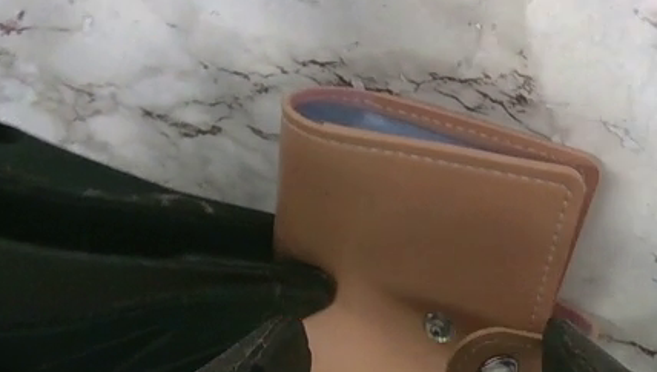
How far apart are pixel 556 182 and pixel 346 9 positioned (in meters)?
0.07

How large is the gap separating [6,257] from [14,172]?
20mm

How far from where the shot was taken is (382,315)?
173 mm

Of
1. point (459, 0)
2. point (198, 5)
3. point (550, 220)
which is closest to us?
point (550, 220)

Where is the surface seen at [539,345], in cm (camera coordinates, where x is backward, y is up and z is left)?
(-15.6, -3.9, -5.2)

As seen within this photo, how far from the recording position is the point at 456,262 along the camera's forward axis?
0.16 meters

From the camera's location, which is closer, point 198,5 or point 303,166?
point 303,166

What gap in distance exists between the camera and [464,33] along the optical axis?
0.534 ft

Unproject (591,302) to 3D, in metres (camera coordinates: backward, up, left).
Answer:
(-0.164, -0.030, -0.069)

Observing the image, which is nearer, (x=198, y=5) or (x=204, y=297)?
(x=204, y=297)

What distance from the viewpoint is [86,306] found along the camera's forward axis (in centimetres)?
13.4

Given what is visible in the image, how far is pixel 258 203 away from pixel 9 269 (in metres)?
0.09

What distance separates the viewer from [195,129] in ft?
0.71

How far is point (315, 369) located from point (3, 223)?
85 mm

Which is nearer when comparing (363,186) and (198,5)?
(363,186)

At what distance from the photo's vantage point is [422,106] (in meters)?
0.16

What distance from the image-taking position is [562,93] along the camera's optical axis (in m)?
0.15

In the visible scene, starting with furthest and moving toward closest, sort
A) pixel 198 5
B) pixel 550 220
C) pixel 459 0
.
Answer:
pixel 198 5
pixel 459 0
pixel 550 220

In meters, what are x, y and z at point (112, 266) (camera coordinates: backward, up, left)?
(-0.143, -0.017, 0.043)

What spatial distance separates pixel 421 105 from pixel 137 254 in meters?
0.08

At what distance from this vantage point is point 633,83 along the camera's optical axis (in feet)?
0.47

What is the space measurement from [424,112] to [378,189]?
0.075 feet

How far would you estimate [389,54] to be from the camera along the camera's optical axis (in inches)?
6.89
